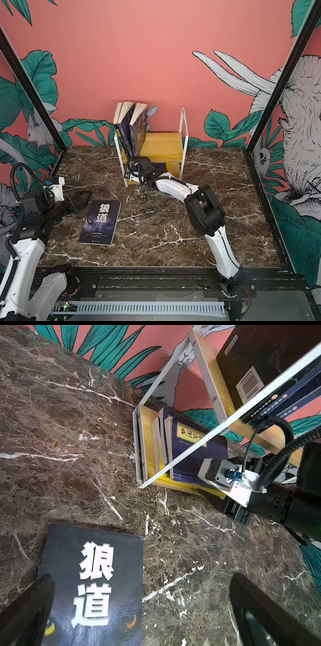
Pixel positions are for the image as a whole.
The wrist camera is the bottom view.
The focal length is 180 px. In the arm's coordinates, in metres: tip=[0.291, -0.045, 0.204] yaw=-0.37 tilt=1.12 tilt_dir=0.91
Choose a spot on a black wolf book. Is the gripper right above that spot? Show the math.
Black wolf book: pixel (94, 575)
Where the gripper would land: (64, 597)
Error right in the picture ≈ 0.035 m
Error up in the picture ≈ 0.024 m
Picture right, in the arm's axes = (cos(yaw), sin(yaw)) = (cos(-0.37), sin(-0.37)) = (0.932, -0.362)
Picture up, in the arm's axes = (-sin(yaw), cos(yaw)) = (0.362, 0.932)
Move = error right × picture right + error up × picture up = 0.035 × (0.932, -0.362) + 0.024 × (0.362, 0.932) = (0.041, 0.010) m
Target = tip + move = (0.291, -0.045) + (0.041, 0.010) = (0.332, -0.035) m
Distance to move = √(0.041² + 0.010²) = 0.042 m
Lined up (within 0.02 m)? 0.042 ≥ 0.02, so no
